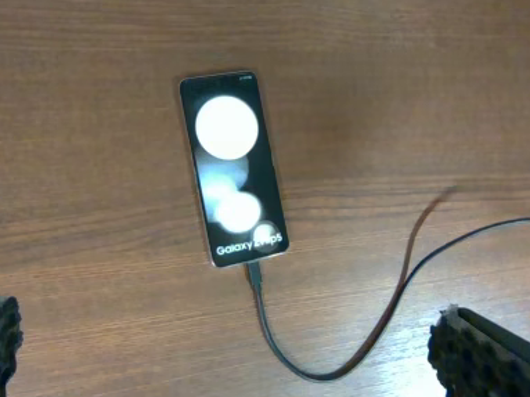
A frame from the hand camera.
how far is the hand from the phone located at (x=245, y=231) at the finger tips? 11.8 inches
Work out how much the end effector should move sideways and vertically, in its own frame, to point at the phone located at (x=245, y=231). 0.3 inches right, 5.9 inches down
